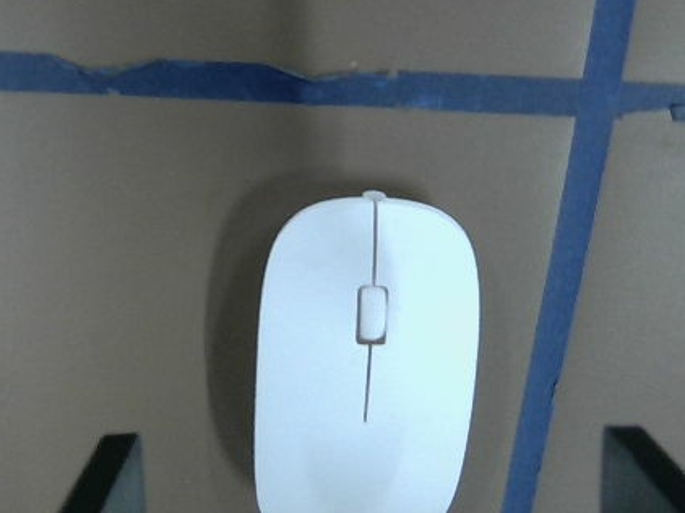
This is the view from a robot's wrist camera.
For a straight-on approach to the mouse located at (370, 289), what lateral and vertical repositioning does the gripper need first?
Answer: 0.2 cm right, 2.9 cm up
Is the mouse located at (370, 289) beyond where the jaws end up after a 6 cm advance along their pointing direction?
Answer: no
